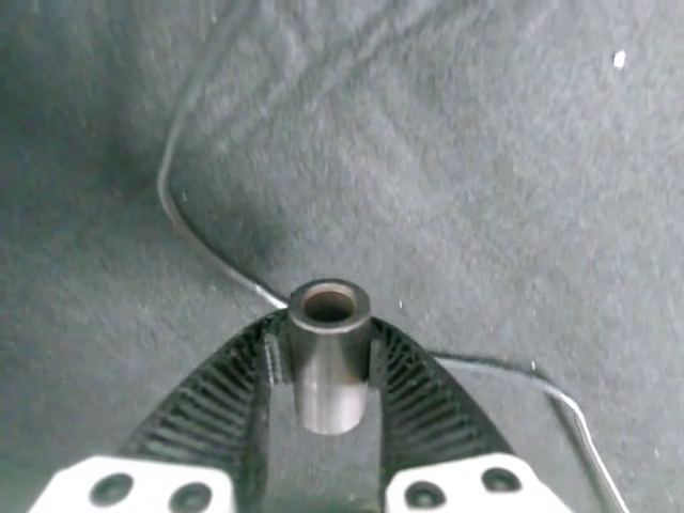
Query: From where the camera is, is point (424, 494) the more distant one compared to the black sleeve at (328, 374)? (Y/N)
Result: N
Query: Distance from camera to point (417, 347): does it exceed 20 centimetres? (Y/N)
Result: N
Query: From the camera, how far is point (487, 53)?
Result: 12.1 centimetres
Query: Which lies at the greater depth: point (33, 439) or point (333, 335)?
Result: point (33, 439)
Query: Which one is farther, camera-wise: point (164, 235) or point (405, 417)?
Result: point (164, 235)
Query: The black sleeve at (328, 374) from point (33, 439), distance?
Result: 16.2 centimetres
